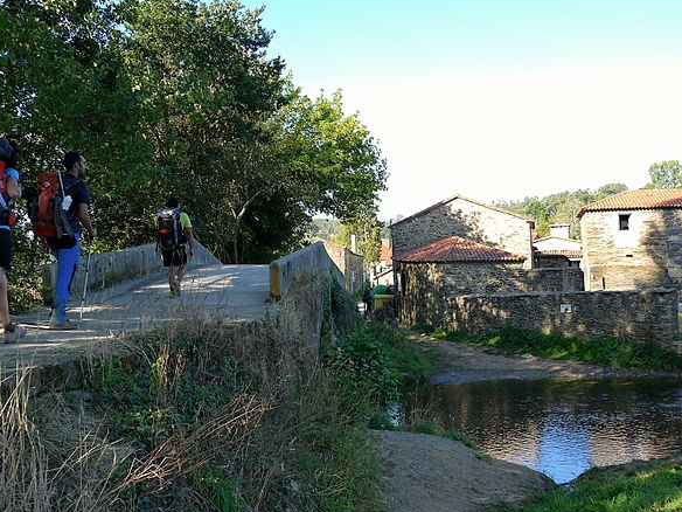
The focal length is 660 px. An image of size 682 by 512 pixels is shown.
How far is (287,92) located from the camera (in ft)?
120

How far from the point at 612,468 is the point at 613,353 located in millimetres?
14037

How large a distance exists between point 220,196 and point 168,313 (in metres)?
17.1

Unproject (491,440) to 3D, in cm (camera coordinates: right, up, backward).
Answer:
(320, -393, -1396)

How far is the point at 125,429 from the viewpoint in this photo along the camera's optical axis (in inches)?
158

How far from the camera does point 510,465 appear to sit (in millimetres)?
10841

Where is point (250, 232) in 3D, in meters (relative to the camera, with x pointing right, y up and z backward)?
(-3.59, 0.95, -26.02)

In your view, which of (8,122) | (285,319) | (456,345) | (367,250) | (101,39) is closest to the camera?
(285,319)

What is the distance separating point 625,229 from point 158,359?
33.6 meters

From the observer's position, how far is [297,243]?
1177 inches

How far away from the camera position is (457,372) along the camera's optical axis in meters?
22.8

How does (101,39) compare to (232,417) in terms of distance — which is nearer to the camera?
(232,417)

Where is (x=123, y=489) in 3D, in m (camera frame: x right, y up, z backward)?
(-1.20, -1.28, -3.59)

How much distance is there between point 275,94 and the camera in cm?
2317

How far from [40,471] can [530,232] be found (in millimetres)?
32074

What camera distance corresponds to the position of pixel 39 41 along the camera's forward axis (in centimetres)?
945

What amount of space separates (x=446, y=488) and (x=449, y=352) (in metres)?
16.8

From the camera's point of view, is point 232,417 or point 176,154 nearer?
point 232,417

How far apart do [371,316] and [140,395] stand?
2692 centimetres

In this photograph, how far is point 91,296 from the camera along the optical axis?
8.27m

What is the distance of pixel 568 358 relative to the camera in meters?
24.4

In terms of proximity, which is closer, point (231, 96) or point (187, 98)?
point (187, 98)

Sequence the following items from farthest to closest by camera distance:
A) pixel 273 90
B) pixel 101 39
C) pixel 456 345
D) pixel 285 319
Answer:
pixel 456 345 > pixel 273 90 > pixel 101 39 > pixel 285 319
